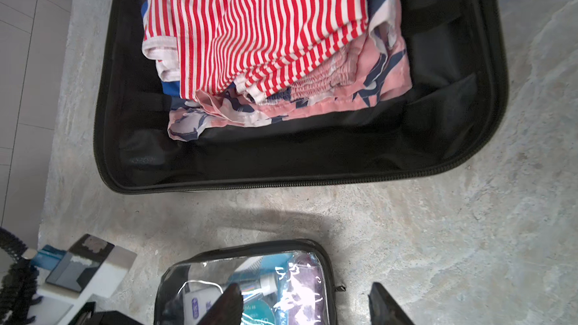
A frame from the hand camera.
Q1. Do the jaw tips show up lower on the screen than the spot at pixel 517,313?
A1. no

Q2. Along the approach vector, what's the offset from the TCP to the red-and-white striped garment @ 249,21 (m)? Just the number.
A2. 0.212

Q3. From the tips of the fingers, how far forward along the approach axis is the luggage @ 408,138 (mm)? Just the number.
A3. 138

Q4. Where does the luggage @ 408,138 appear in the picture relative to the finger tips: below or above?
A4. above

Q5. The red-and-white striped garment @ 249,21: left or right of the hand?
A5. left

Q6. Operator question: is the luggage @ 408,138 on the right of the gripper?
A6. yes

